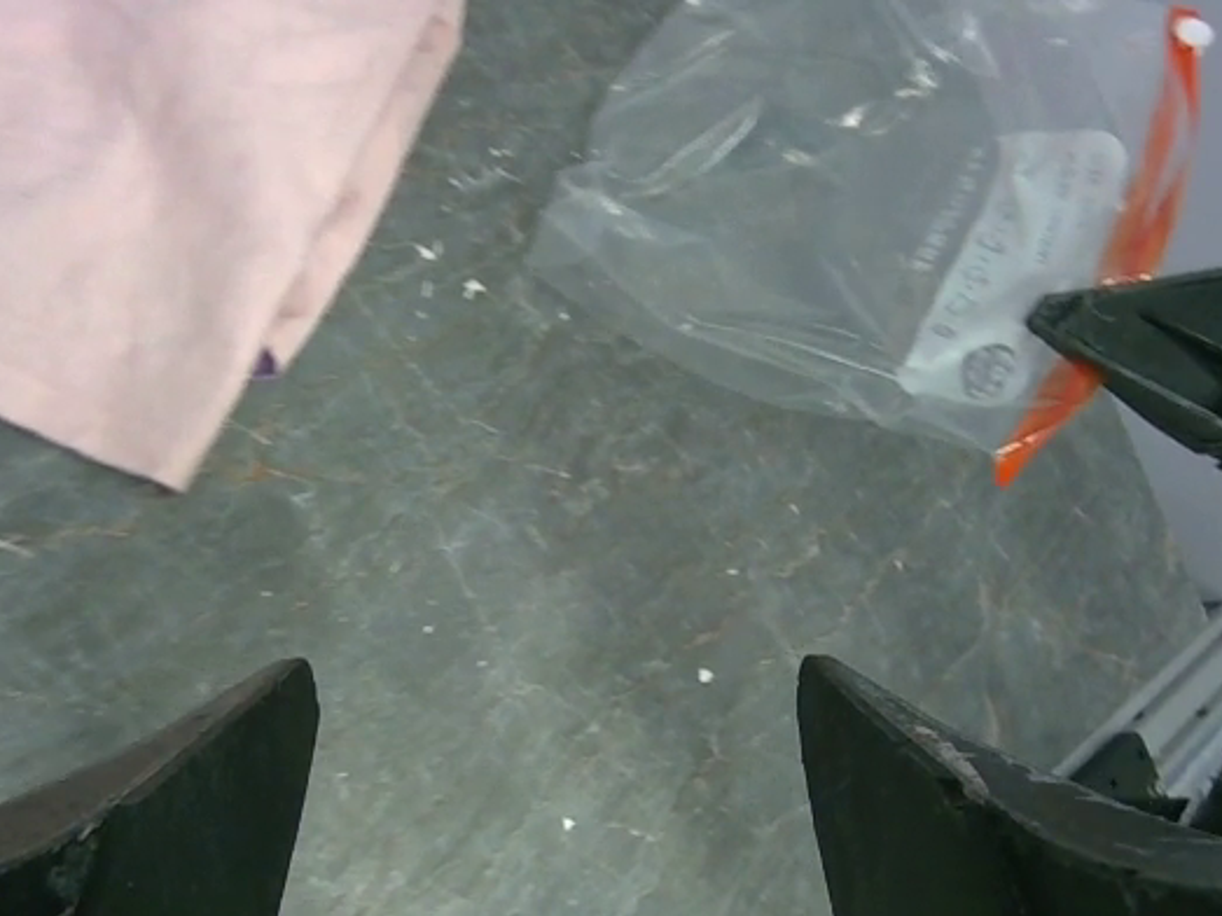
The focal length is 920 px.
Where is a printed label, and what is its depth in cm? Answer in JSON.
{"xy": [1036, 239], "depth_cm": 35.0}
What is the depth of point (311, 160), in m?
0.35
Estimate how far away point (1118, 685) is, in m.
0.59
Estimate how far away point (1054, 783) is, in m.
0.09
